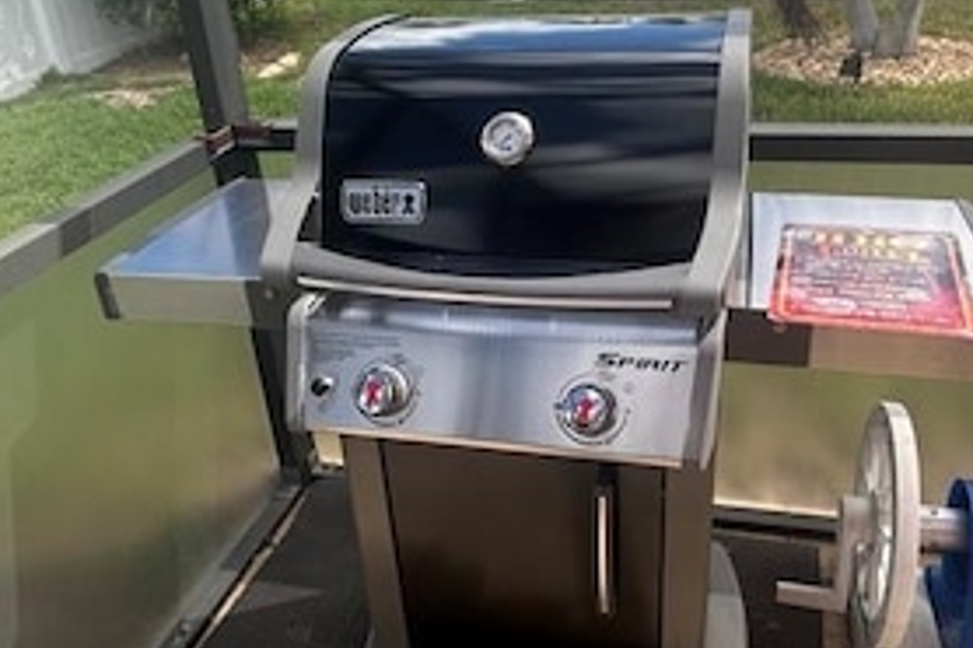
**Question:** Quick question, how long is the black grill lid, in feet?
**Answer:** 2.1 ft

